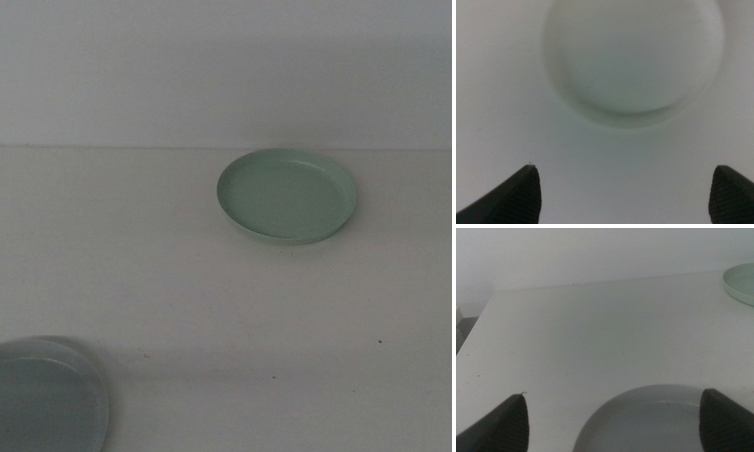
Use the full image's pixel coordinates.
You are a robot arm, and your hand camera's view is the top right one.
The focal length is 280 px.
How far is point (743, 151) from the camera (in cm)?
28.0
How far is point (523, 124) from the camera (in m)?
0.292
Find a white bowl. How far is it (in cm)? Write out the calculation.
Location: (633, 59)
Edge pixels: (545, 64), (720, 64)
Size in pixels = 720 − 545 = 175 px
True size ≈ 18.2 cm
Distance from the camera = focal length × true size / size in pixels = 280 × 18.2 / 175 = 29.1 cm
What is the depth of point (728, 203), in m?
0.101
